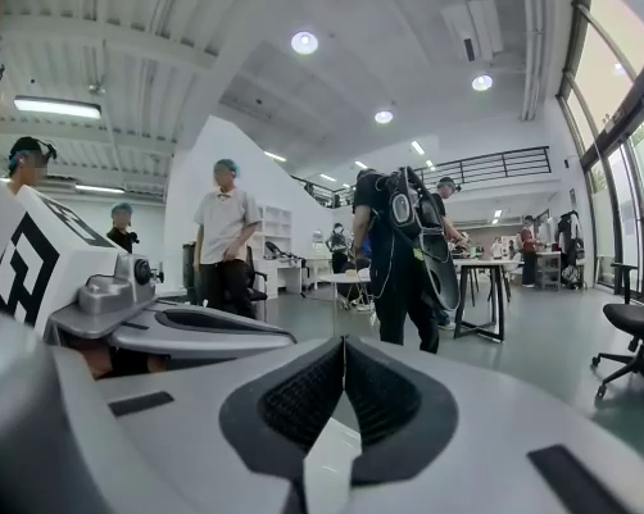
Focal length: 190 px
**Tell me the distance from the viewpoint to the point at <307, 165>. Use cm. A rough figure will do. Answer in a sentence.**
The camera is 882 cm from the point at <307, 165>.

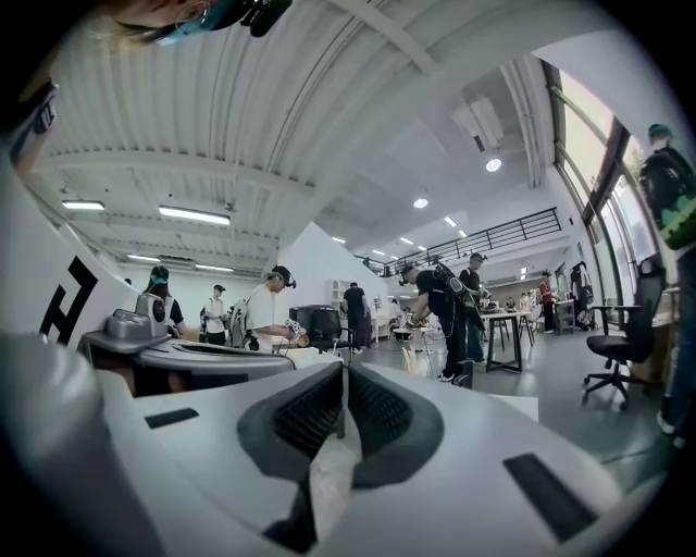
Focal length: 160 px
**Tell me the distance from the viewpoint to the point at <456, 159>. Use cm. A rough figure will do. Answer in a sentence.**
The camera is 401 cm from the point at <456, 159>.

